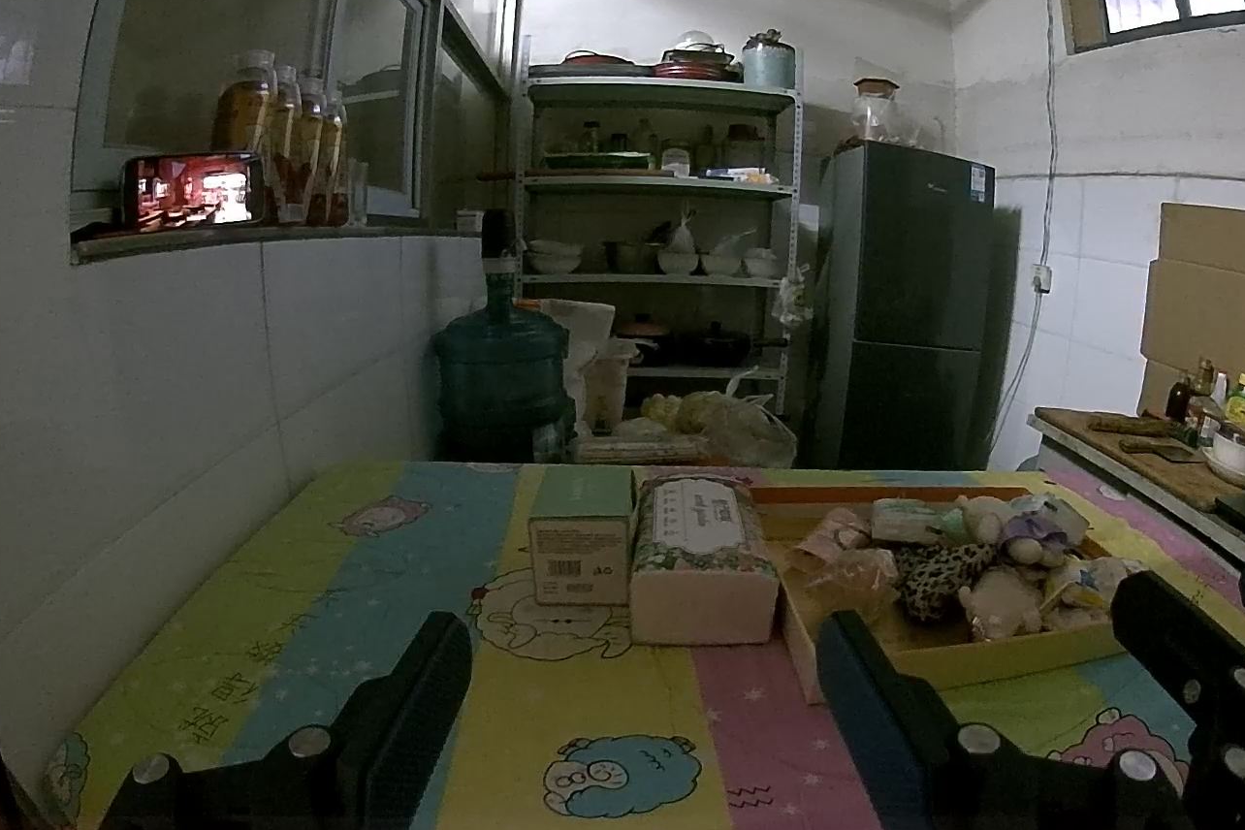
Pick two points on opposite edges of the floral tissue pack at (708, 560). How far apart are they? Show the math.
Actual size ≈ 7.8 cm
Endpoints: (634, 560), (768, 560)
Apparent size = 768 − 634 = 134 px
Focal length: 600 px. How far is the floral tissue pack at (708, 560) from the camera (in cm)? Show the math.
Distance from the camera = focal length × actual size / apparent size = 600 × 7.8 / 134 = 34.9 cm
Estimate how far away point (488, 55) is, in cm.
159.9
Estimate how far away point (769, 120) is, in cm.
210.3
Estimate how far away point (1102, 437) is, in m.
1.020
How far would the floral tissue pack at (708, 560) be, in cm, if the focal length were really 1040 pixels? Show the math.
Distance from the camera = focal length × actual size / apparent size = 1040 × 7.8 / 134 = 60.5 cm
